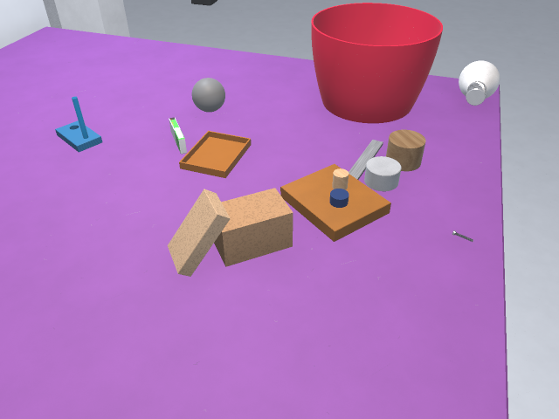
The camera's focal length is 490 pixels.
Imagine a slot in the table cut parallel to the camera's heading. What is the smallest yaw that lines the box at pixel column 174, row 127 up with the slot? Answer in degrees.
21°
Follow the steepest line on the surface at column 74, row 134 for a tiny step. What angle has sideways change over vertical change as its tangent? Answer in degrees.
90°
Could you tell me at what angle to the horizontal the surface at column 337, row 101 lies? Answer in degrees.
75°
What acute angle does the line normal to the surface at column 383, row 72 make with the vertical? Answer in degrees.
83°
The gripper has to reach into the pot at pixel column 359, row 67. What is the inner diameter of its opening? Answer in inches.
7 in
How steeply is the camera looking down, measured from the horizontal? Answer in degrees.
39°
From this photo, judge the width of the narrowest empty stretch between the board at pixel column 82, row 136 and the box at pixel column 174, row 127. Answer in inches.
4 in
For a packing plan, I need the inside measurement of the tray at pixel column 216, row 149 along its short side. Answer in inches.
2 in
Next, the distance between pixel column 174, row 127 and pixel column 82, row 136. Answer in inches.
5 in
